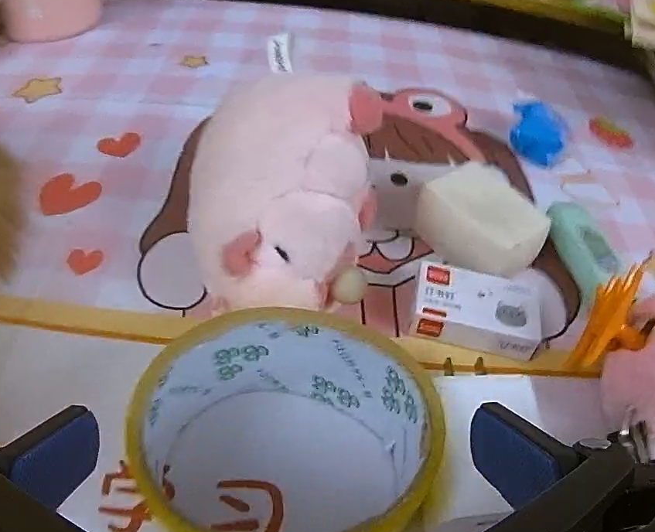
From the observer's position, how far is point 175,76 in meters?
0.364

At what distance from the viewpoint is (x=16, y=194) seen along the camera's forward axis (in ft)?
0.866

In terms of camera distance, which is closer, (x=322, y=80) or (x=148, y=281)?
(x=322, y=80)

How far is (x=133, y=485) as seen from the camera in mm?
175

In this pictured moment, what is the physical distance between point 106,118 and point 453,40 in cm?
29.5

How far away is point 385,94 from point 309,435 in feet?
0.822

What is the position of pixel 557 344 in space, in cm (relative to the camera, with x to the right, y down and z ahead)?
(10.2, 3.4, 23.9)

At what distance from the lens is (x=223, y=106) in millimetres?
225

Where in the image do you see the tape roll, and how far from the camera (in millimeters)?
(285, 432), 197 millimeters

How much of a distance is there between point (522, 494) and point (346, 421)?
0.319 feet

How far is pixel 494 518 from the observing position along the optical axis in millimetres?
161

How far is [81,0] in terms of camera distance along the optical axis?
15.35 inches

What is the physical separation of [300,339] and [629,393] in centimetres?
12.6

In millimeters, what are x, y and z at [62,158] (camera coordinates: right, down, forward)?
(-146, -60, 292)

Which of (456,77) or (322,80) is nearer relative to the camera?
(322,80)

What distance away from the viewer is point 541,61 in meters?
0.458

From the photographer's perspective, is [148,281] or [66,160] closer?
[148,281]

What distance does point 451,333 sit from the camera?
227 mm
